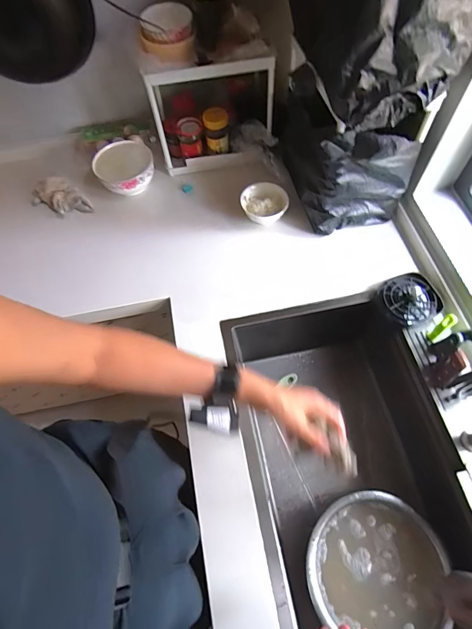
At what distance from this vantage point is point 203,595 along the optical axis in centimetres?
57.8

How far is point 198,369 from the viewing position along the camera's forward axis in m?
0.47

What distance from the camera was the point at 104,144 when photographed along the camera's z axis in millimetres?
965

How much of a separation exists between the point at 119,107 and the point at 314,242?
25.28 inches

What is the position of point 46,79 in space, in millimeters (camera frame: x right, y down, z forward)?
(-474, -588, 887)

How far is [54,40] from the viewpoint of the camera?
0.81m

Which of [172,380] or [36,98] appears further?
[36,98]

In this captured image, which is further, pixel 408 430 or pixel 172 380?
pixel 408 430

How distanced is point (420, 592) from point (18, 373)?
0.81 meters

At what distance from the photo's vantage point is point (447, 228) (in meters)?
0.82

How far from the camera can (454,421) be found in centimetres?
67.1

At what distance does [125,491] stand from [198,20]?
0.92 meters

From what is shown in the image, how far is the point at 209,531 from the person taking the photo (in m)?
0.60

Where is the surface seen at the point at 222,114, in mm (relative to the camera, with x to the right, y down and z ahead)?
(-33, -508, 898)

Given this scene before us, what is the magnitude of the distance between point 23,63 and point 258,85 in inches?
22.55

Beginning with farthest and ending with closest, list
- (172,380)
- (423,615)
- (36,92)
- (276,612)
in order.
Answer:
(36,92), (423,615), (276,612), (172,380)

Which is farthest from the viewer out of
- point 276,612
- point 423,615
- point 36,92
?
point 36,92

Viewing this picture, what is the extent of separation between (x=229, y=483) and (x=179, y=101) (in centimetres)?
95.8

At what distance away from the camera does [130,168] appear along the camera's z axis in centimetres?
94.6

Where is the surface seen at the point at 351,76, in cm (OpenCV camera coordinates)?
(17.7, -36.5, 54.4)

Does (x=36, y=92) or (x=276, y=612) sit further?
(x=36, y=92)

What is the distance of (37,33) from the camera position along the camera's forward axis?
0.79m

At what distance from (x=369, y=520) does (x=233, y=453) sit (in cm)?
33.6
